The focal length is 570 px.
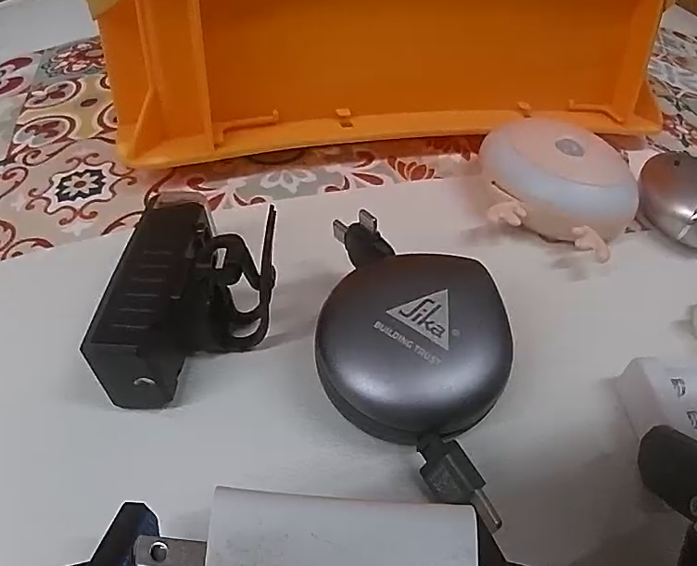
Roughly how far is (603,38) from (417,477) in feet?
0.782

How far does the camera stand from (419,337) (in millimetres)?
145

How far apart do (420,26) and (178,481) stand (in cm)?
20.3

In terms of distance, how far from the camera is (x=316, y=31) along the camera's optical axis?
8.65 inches

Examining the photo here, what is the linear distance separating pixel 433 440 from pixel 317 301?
0.069m

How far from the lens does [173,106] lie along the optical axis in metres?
0.224

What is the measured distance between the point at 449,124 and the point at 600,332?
0.120m

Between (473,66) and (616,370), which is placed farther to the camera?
(473,66)

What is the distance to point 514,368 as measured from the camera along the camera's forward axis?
0.572ft

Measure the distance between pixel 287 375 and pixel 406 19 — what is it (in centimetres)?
15.9

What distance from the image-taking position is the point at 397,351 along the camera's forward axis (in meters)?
0.143

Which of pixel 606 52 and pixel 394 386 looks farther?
pixel 606 52

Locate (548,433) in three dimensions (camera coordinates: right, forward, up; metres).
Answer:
(0.060, 0.157, -0.042)

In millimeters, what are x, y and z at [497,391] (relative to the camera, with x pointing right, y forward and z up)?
(40, 146, -28)

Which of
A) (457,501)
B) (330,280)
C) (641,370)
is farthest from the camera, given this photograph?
(330,280)

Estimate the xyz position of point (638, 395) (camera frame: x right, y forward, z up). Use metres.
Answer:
(0.091, 0.159, -0.031)

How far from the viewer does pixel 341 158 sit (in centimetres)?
25.8

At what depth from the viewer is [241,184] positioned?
24.0 centimetres

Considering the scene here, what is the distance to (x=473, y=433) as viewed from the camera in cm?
15.6

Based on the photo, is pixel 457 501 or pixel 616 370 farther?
pixel 616 370

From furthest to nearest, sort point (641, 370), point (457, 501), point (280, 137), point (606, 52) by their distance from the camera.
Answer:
point (606, 52), point (280, 137), point (641, 370), point (457, 501)

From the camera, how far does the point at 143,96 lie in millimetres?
232

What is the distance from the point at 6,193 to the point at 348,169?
0.538 feet
